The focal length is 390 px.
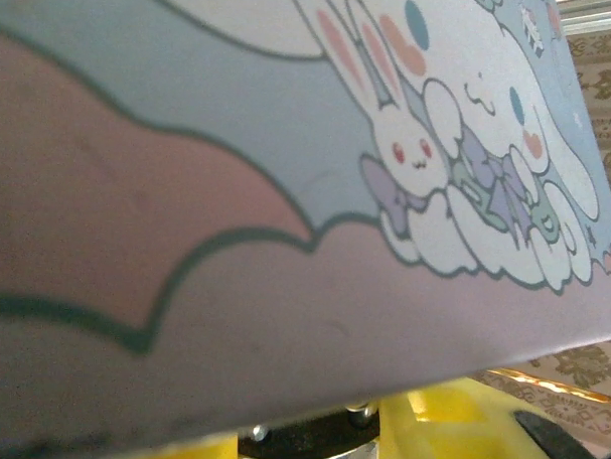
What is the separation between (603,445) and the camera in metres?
0.521

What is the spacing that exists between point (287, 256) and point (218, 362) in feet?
0.050

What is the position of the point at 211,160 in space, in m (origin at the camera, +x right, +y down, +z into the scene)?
(-0.011, -0.008, 0.048)

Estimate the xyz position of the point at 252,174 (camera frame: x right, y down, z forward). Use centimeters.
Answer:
(-0.7, -0.7, 5.0)

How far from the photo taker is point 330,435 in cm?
7.8

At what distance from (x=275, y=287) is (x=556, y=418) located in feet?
2.213

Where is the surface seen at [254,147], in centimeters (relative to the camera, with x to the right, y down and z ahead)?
(-0.7, -1.1, 5.1)

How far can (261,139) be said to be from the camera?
52mm

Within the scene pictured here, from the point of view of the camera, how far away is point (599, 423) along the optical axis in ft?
1.732

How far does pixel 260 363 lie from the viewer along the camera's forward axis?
47 millimetres

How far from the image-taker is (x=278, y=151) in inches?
2.09

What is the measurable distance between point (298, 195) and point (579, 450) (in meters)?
0.052

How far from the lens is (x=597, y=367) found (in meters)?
0.543

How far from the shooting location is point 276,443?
7.6 cm

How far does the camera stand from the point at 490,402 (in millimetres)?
66
